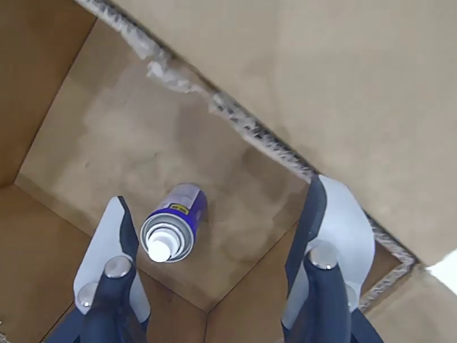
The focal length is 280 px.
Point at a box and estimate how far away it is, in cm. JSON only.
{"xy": [327, 24], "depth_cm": 10.8}
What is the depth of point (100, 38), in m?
0.259
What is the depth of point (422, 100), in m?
0.115
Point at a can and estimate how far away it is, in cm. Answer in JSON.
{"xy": [174, 222], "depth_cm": 20.9}
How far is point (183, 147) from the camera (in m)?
0.287
